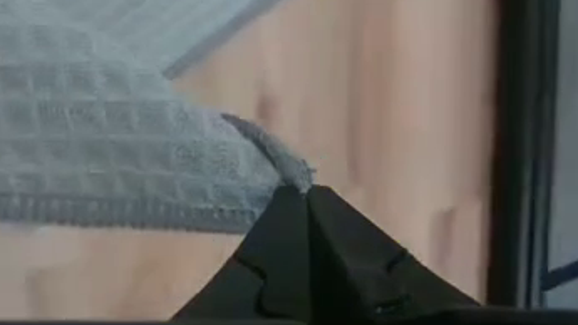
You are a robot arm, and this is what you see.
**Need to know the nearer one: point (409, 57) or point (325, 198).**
point (325, 198)

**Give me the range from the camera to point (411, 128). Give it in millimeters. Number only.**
277

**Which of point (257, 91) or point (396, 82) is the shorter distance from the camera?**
point (257, 91)

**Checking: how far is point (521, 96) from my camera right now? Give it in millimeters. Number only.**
300

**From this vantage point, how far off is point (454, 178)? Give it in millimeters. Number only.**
302

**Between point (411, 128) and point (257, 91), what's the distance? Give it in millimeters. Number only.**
92

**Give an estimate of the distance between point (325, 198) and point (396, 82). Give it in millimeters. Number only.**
175

